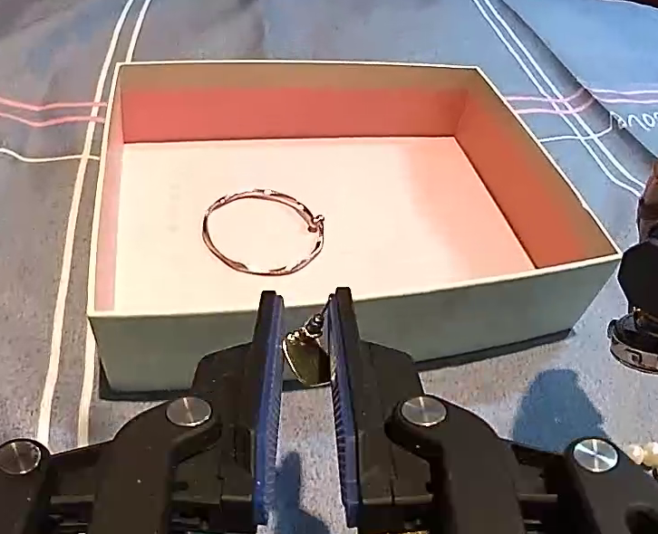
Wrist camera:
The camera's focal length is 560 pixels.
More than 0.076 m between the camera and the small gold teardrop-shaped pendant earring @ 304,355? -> Yes
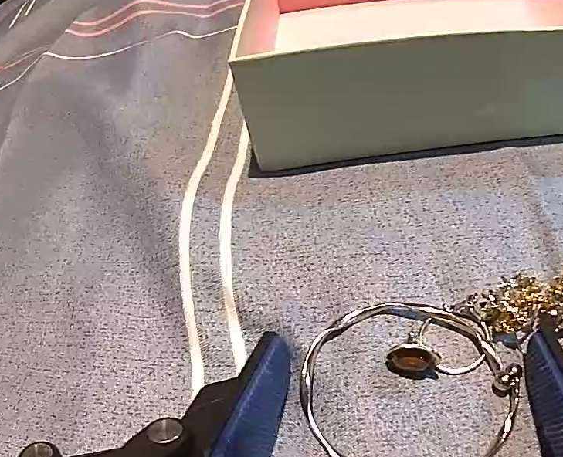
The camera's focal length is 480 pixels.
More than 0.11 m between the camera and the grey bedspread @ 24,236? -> Yes
